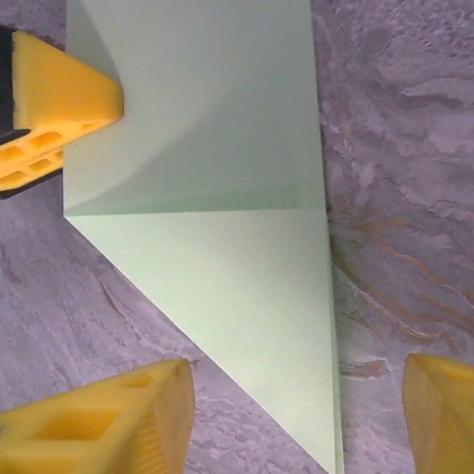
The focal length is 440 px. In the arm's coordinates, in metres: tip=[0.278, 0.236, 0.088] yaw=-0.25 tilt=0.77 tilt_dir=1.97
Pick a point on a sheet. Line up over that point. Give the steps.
Sheet: pixel (202, 167)
Going straight down, the gripper lands at: (401, 336)
Error right in the image ≈ -0.065 m
Error up in the image ≈ 0.064 m
Image right, in the arm's axes = (cos(yaw), sin(yaw)) = (cos(-0.25), sin(-0.25)) = (0.969, -0.247)
Image up, in the arm's axes = (-sin(yaw), cos(yaw)) = (0.247, 0.969)
Move = error right * image right + error up * image up = -0.065 * (0.969, -0.247) + 0.064 * (0.247, 0.969) = (-0.047, 0.078) m
Target = tip + move = (0.278, 0.236) + (-0.047, 0.078) = (0.231, 0.314) m
Length of the move = sqrt((-0.047)^2 + 0.078^2) = 0.091 m
Lined up before moving (within 0.02 m)? 0.091 >= 0.02, so no
